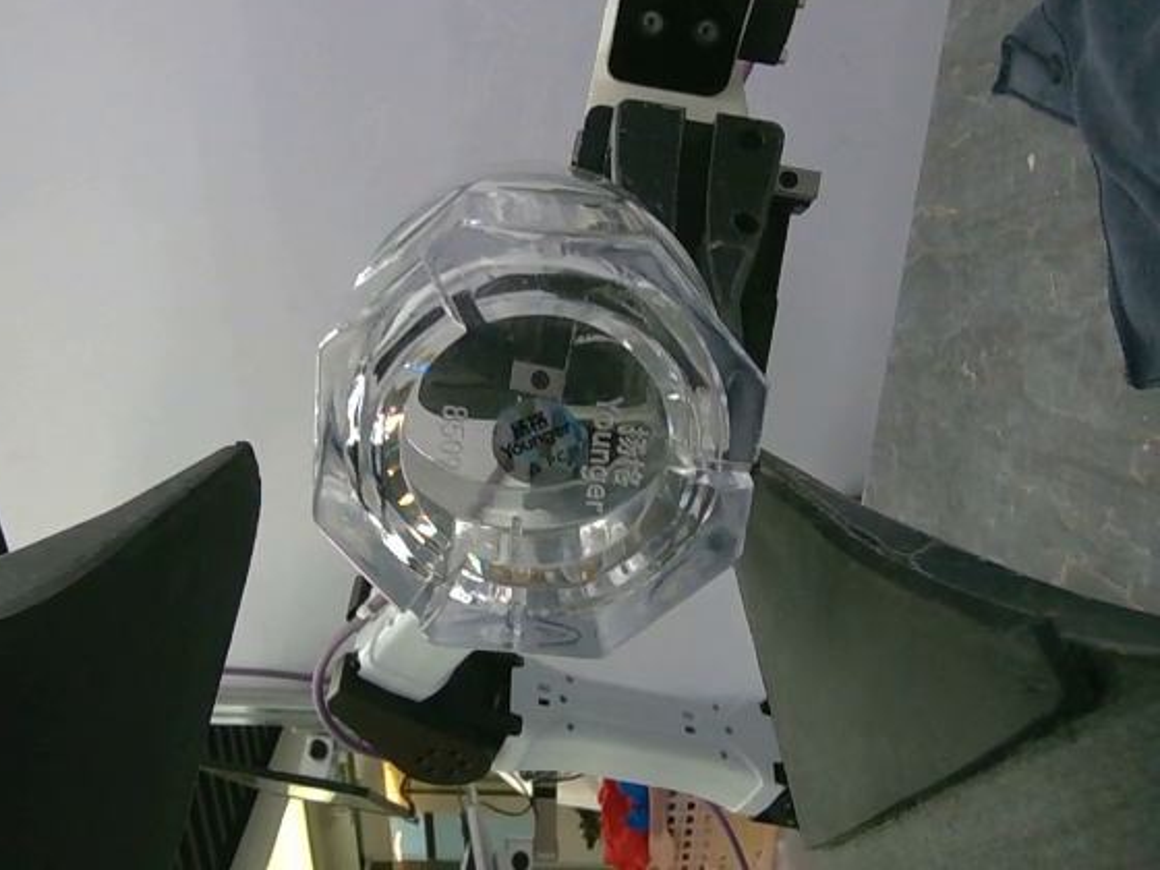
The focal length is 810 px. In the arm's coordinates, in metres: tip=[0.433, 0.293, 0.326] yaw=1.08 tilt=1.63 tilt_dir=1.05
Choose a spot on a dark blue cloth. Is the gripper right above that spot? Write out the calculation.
Dark blue cloth: at (1084, 52)
Spot straight below the gripper: right of the image
Error right in the image ~ 0.313 m (measured parallel to the ground, though from here the point appears left of the landing spot)
Error up in the image ~ 0.073 m
Image right, in the arm's axes = (cos(yaw), sin(yaw)) = (cos(1.08), sin(1.08)) = (0.471, 0.882)
Image up, in the arm's axes = (-sin(yaw), cos(yaw)) = (-0.882, 0.471)
Move = error right * image right + error up * image up = 0.313 * (0.471, 0.882) + 0.073 * (-0.882, 0.471) = (0.083, 0.310) m
Goal = tip + move = (0.433, 0.293) + (0.083, 0.310) = (0.516, 0.603) m
Length of the move = sqrt(0.083**2 + 0.310**2) = 0.321 m
Lined up (within 0.02 m)? 0.321 >= 0.02, so no
